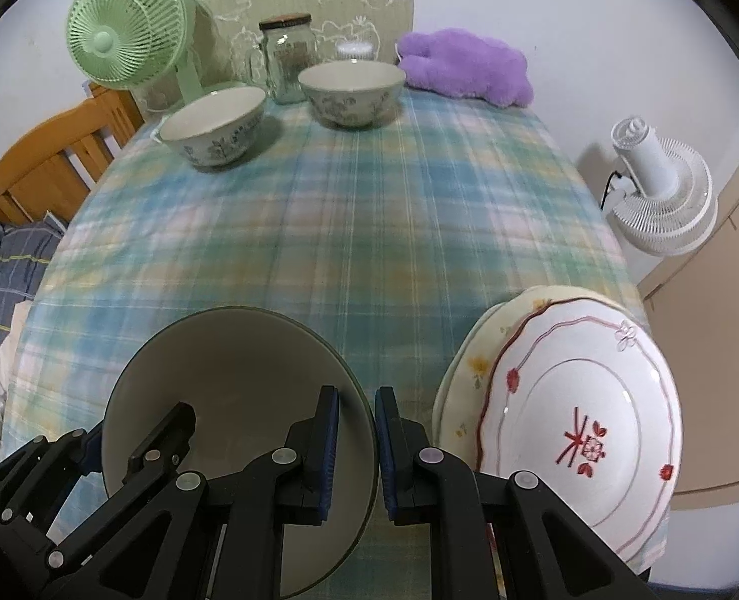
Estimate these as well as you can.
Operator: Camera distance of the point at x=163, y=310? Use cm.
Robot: The point at x=163, y=310 sits 21.2 centimeters from the camera.
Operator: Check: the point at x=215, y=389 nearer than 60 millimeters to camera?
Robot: no
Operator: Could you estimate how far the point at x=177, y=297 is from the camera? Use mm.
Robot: The distance from the camera to the point at x=177, y=297 is 218 millimeters.
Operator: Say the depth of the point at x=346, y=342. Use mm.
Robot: The point at x=346, y=342 has a depth from the camera of 204 millimeters.
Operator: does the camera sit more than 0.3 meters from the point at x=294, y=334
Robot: no
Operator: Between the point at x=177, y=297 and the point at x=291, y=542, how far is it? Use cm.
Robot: The distance of the point at x=291, y=542 from the point at x=177, y=297 is about 20.2 centimeters.
